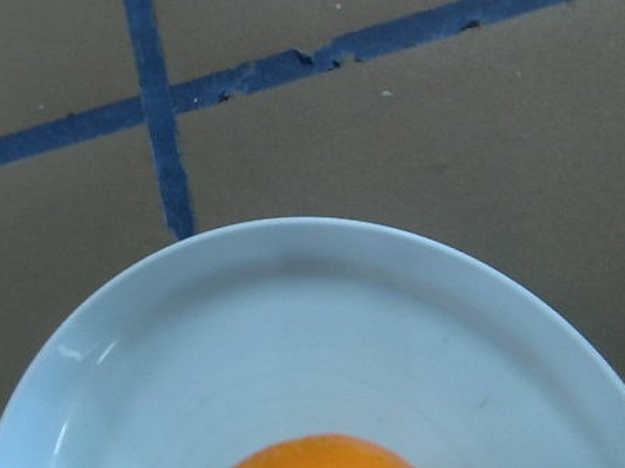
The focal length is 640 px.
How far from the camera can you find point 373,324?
18.4 cm

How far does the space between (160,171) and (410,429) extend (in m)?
0.109

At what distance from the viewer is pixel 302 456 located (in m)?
0.141

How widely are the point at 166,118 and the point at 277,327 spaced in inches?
3.01

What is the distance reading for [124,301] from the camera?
0.606 feet

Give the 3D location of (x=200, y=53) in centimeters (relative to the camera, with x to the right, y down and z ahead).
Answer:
(-3.6, -5.8, 20.5)

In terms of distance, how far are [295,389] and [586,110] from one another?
0.114 m

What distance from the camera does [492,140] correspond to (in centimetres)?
18.7

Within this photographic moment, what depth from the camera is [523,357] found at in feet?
0.570

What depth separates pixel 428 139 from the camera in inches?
7.50

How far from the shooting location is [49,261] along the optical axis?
0.677 feet

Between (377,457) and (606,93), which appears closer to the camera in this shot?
(377,457)

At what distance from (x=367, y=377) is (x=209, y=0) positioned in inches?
5.06

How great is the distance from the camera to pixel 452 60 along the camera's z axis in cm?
19.2

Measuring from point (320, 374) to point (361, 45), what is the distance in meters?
0.100

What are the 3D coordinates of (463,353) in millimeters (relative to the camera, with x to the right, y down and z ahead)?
(41, 33, 179)

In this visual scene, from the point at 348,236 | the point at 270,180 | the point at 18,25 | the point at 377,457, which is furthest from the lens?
the point at 18,25

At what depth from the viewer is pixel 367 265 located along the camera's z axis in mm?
179

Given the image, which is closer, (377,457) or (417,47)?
(377,457)

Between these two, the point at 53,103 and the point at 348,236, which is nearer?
the point at 348,236

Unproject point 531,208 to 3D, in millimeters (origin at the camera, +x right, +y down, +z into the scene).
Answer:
(61, -7, 184)

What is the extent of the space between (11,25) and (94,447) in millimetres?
146

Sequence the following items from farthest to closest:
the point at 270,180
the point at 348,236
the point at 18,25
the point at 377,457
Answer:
the point at 18,25, the point at 270,180, the point at 348,236, the point at 377,457
